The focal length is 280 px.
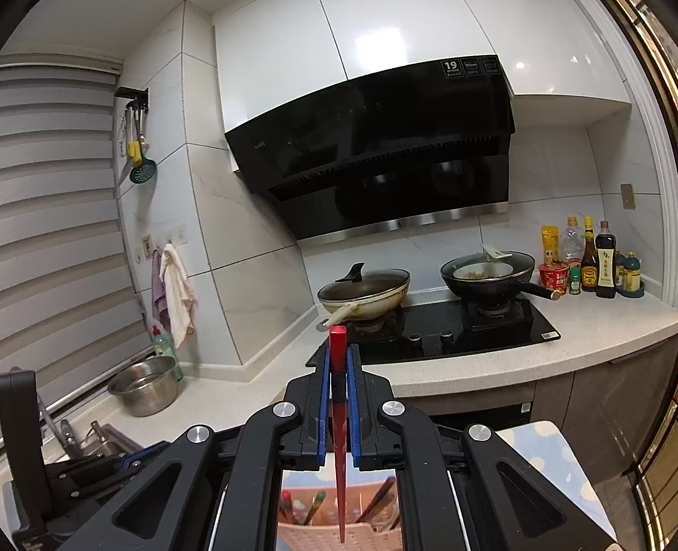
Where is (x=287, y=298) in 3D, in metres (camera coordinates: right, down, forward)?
(-0.206, 0.090, 1.100)

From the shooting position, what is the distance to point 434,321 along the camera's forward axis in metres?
0.905

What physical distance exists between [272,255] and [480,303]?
2.484 feet

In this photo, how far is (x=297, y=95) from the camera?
28.07 inches

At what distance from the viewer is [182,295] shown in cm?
75.2

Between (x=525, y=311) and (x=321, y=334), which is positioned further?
(x=321, y=334)

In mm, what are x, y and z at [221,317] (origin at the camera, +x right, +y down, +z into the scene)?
(-344, 120, 758)

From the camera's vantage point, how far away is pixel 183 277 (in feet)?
2.479

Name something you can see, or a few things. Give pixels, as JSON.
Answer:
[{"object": "pink slotted utensil holder", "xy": [320, 539]}, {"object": "long red chopstick", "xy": [338, 434]}]

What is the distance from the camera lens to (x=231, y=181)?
86.2 centimetres

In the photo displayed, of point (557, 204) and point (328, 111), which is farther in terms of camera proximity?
point (557, 204)

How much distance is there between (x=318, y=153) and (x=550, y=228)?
3.069 feet

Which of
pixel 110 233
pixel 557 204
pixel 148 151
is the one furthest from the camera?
pixel 557 204

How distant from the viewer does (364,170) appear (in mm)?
890

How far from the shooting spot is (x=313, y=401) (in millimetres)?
83

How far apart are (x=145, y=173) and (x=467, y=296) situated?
1104 mm

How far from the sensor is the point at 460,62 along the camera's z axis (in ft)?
1.740

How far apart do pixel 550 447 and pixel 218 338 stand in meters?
0.899
